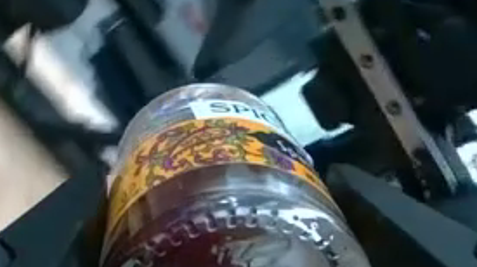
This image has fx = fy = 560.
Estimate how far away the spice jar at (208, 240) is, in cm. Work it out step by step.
Real size ≈ 3.6 cm
Endpoints: (104, 240), (356, 240)
Apparent size = 356 - 104 = 252 px
Depth = focal length · real size / apparent size = 560 · 3.6 / 252 = 8.0 cm
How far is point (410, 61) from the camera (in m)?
0.20
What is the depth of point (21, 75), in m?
0.68
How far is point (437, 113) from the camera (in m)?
0.20
